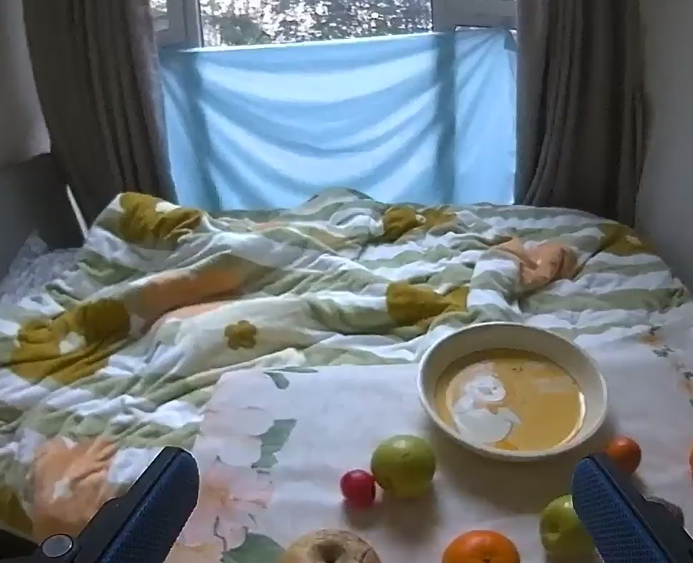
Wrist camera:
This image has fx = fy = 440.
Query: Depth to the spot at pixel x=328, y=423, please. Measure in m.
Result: Somewhere near 0.434 m.
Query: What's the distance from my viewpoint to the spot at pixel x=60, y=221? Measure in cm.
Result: Somewhere near 140.2 cm.
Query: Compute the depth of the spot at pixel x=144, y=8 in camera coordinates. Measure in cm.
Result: About 116.5 cm.
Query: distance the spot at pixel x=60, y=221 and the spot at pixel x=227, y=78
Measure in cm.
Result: They're about 80.6 cm apart.
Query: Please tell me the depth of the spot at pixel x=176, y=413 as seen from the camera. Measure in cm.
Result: Estimated at 72.6 cm.
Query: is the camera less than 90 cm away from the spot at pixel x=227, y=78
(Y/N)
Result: N
